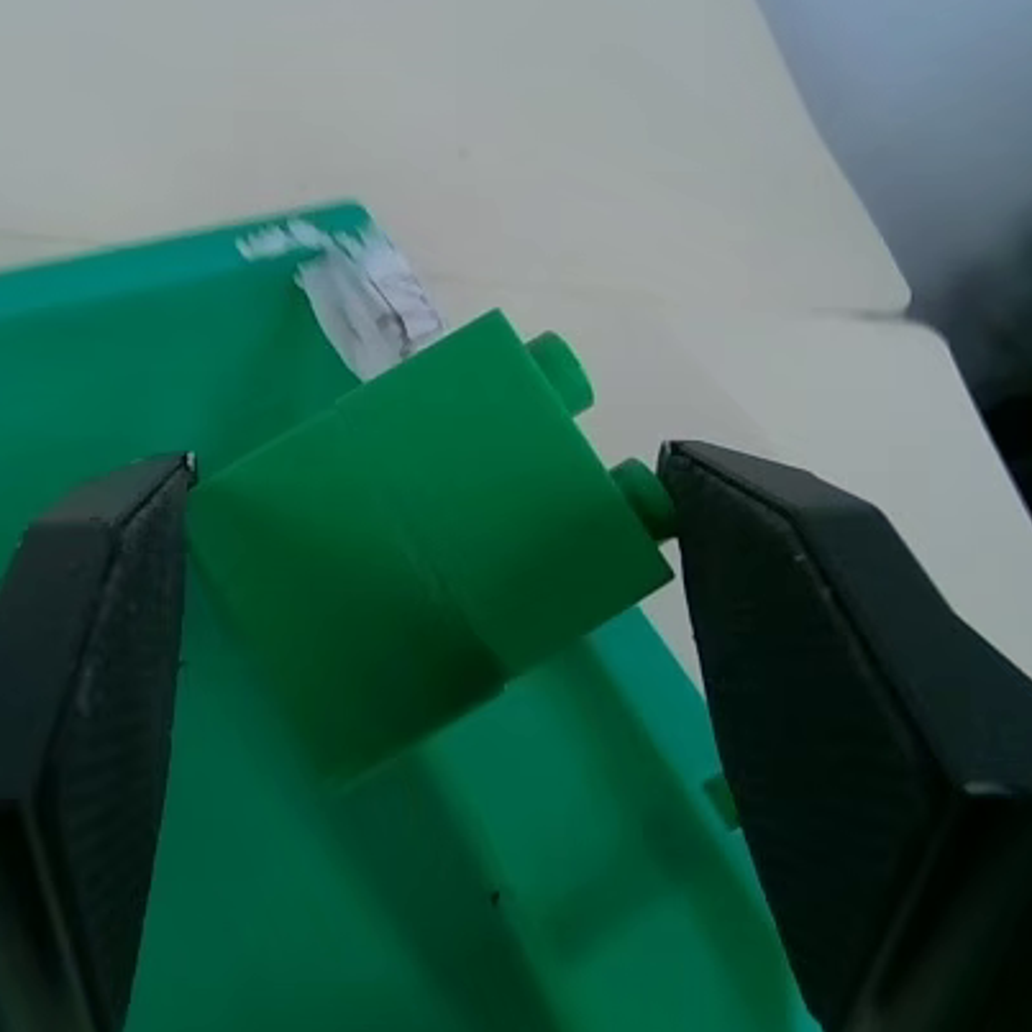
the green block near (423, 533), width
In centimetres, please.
Somewhere near 3.8 centimeters.
